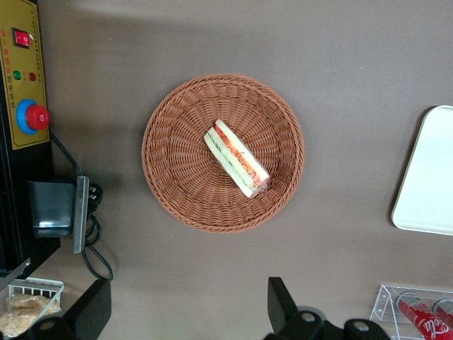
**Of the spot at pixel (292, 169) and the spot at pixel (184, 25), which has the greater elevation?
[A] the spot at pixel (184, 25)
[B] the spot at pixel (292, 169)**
B

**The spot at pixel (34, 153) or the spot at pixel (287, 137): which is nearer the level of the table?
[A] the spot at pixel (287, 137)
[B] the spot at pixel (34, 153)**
A

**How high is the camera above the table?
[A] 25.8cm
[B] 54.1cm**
B

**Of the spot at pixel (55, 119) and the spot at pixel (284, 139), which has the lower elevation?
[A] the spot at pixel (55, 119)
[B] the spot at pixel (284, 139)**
A

